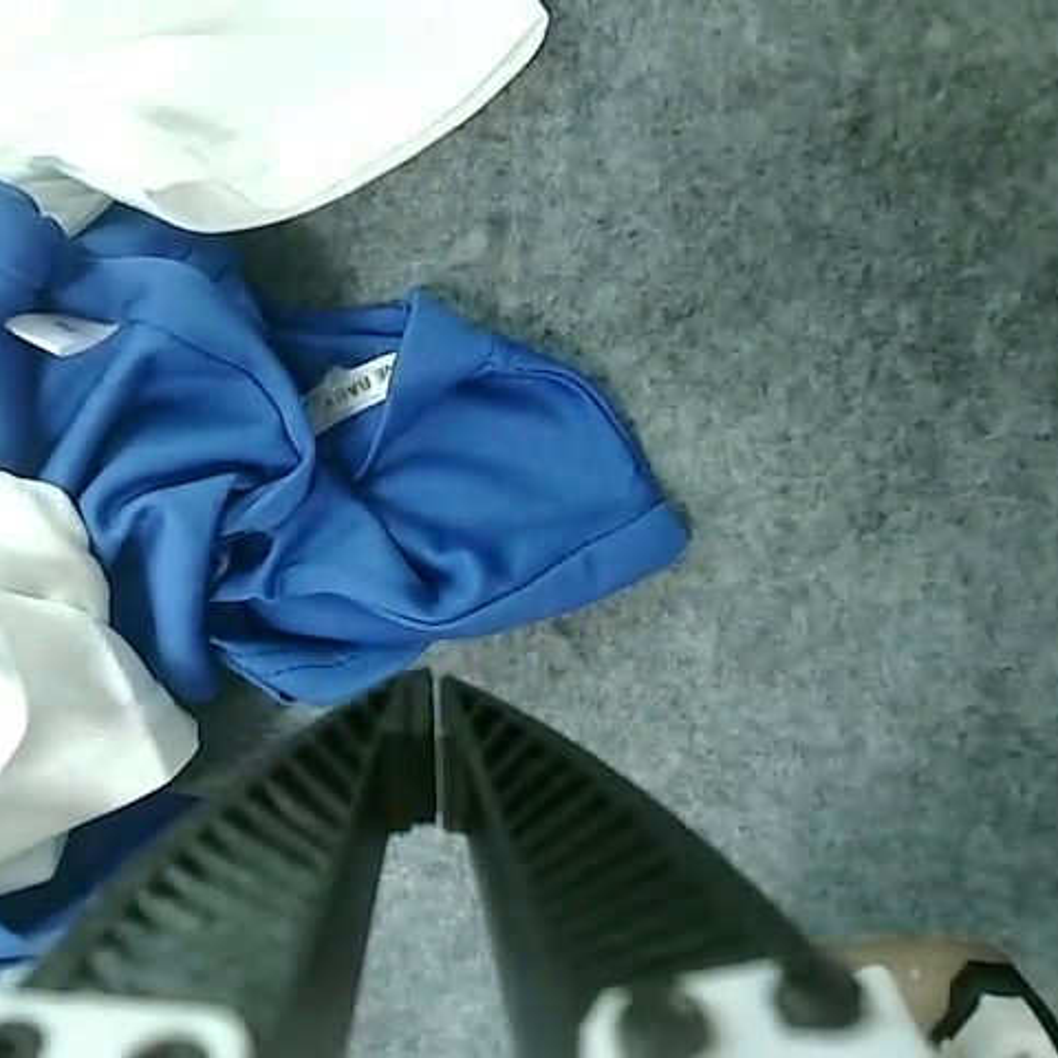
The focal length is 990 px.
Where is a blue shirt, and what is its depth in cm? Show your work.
Location: (483, 501)
Edge pixels: (207, 696), (315, 314)
Apparent span = √((315 − 207)² + (696 − 314)²) = 397 px
Real span ≈ 9.3 cm
Distance from the camera = focal length × real span ÷ apparent span = 990 × 9.3 ÷ 397 = 23.2 cm
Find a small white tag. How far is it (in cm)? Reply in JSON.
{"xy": [62, 336], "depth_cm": 19.6}
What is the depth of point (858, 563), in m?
0.230
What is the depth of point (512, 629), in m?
0.243
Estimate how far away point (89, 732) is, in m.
0.204
